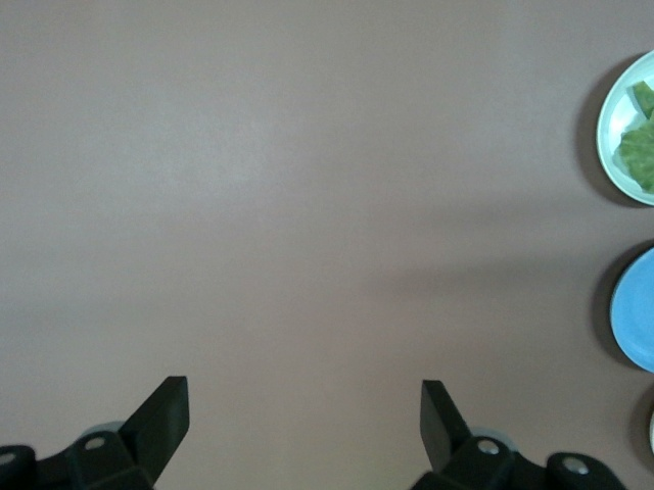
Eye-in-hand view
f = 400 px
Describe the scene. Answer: A mostly bare, greyish-beige surface is seen from above, with dishes partly in view along the right edge. One pale dish holds green leafy pieces, and a blue one sits below it. Two black gripper fingers reach in from the bottom.
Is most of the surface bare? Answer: Yes, most of the surface is bare.
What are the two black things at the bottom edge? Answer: Gripper fingers
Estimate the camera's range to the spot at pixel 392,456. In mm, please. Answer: Roughly 599 mm from the viewpoint.
